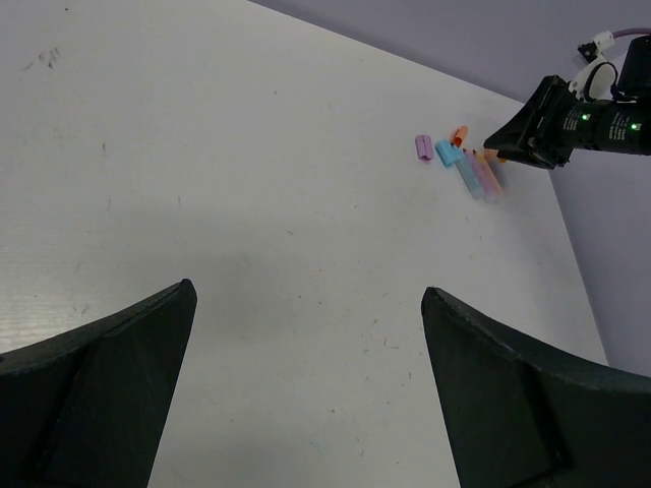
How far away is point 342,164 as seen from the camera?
537mm

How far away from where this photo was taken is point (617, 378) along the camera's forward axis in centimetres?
7.1

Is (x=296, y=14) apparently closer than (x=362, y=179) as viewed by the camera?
No

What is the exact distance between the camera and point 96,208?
0.37 m

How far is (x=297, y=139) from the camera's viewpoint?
51.2cm

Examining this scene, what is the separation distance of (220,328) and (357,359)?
0.16 meters

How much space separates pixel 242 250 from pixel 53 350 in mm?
347

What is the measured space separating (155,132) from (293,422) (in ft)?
1.09

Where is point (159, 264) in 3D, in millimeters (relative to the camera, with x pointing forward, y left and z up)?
(379, 158, -17)

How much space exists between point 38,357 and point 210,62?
1.578ft

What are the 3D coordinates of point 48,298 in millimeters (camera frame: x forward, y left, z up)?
(327, 229, -43)

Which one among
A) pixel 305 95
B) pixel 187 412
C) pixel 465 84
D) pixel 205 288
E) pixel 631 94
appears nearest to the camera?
pixel 187 412

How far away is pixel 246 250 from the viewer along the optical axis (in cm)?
42.9

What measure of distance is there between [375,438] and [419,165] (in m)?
0.39

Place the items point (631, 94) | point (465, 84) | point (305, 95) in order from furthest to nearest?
1. point (465, 84)
2. point (305, 95)
3. point (631, 94)

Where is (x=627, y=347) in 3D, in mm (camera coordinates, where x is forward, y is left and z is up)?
(728, -560, -186)

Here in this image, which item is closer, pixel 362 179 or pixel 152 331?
pixel 152 331

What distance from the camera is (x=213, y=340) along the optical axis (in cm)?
38.3

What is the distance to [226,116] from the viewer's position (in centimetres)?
46.9

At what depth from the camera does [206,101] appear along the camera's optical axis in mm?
462

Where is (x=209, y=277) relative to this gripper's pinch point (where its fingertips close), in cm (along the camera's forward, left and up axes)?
(25.1, 11.0, -1.3)

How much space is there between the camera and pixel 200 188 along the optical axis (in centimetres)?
42.5

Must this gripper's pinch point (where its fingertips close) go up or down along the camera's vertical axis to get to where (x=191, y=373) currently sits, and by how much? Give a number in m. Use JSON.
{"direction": "down", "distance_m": 0.099}

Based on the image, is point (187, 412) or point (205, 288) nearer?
point (187, 412)

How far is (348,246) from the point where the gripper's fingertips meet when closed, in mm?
353

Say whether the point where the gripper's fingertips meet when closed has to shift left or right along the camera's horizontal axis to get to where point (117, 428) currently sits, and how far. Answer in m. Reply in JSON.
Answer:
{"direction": "left", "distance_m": 0.044}

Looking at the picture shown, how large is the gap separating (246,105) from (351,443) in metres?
0.41
